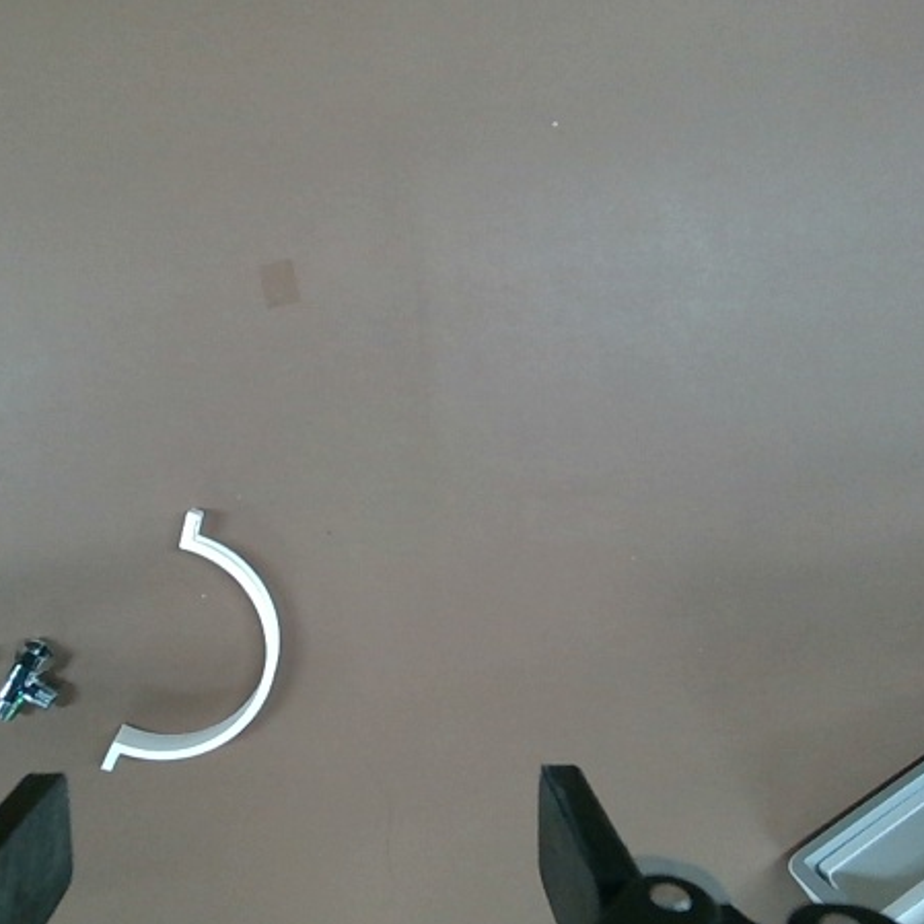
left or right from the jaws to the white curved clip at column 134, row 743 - Left.
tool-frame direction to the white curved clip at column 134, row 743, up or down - Down.
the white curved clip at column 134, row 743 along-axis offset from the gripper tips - 39 cm.
